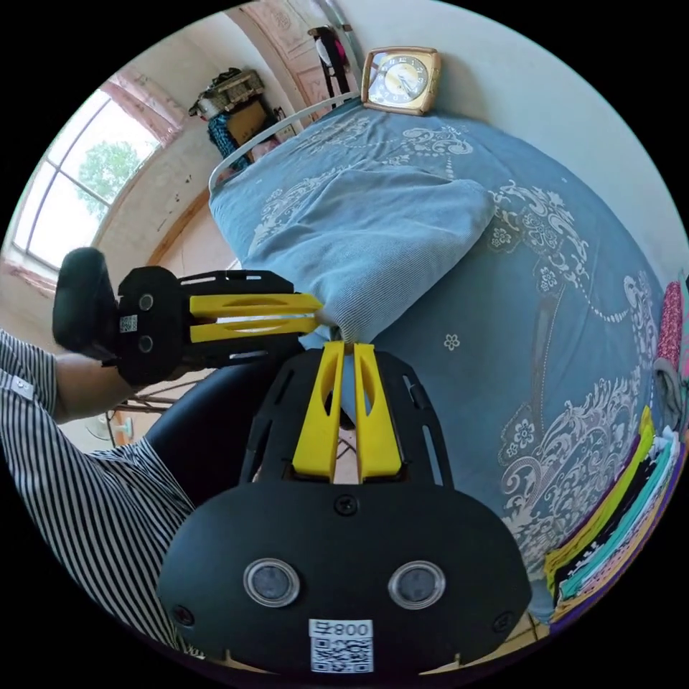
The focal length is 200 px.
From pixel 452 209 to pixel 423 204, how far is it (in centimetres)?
6.6

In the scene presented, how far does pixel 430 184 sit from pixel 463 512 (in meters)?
0.56

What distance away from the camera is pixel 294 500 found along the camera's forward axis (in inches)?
1.77

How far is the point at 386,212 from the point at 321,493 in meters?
0.48

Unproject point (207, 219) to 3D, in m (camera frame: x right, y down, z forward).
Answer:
(-1.915, -1.798, 2.026)

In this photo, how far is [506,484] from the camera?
23.0 centimetres

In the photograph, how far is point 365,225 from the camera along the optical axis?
0.38 meters

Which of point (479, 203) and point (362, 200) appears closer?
point (479, 203)

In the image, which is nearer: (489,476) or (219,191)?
(489,476)

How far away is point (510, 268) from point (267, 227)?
2.034 ft

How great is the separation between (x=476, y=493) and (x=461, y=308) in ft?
1.05

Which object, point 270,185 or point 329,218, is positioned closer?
point 329,218

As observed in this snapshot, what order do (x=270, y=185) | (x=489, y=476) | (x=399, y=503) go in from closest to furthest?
(x=399, y=503), (x=489, y=476), (x=270, y=185)

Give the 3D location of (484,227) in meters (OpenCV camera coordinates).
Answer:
(0.287, -0.257, 0.313)

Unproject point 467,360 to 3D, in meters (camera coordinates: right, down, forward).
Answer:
(0.202, 0.016, 0.301)

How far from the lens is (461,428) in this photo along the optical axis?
0.28m

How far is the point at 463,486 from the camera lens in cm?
25.0

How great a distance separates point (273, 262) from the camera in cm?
38.5

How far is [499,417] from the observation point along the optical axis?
0.27 m

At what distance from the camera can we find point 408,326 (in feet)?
1.11

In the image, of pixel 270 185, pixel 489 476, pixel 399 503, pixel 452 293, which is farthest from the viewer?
pixel 270 185

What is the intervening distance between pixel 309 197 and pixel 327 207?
8.8cm

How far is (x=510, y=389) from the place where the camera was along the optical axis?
10.61 inches
